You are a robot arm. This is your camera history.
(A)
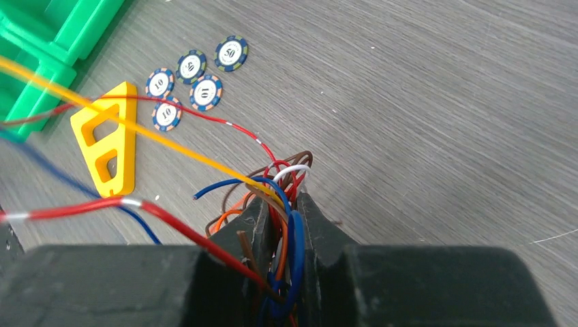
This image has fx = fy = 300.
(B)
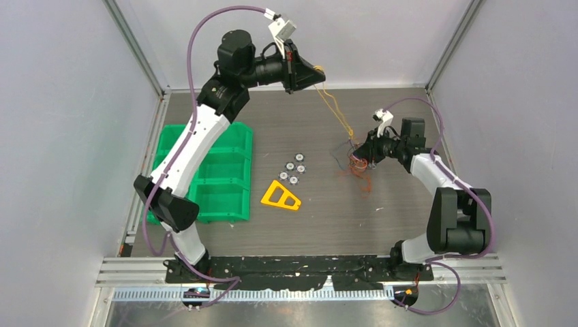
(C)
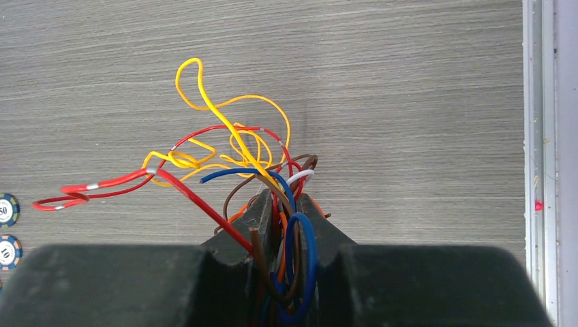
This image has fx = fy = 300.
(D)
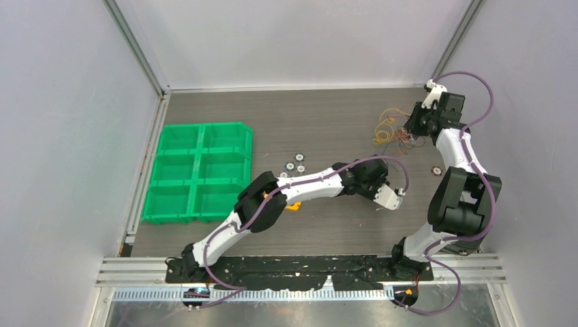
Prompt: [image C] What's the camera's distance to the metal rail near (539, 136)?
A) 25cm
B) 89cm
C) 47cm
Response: A

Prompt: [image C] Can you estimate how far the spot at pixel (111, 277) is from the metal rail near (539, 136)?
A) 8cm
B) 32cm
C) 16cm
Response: B

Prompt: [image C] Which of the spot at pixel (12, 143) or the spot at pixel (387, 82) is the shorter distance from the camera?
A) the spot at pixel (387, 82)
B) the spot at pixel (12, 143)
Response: A

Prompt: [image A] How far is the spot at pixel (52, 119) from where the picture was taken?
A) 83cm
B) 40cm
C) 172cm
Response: B

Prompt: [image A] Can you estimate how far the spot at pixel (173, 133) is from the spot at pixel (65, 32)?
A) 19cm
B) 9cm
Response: A

